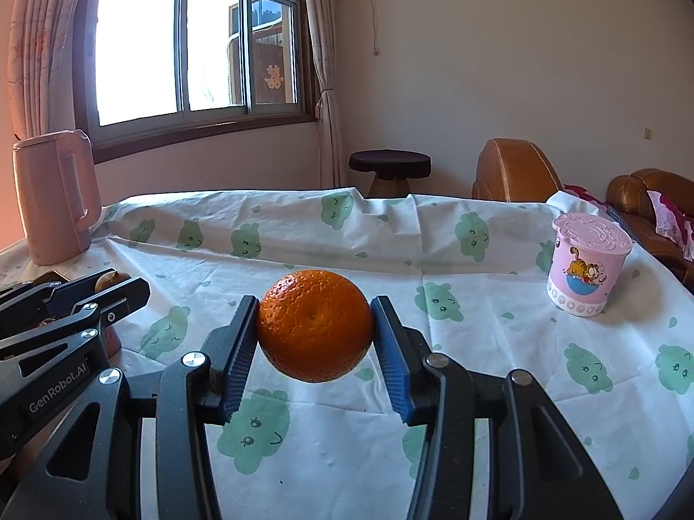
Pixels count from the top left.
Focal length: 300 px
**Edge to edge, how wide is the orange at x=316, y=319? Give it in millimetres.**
about 43mm

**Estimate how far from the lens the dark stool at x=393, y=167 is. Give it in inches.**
about 73.5in

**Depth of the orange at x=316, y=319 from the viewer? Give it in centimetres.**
about 9.8cm

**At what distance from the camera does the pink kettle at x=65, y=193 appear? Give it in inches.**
about 13.9in

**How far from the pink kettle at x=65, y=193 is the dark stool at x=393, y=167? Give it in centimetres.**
about 181.1cm

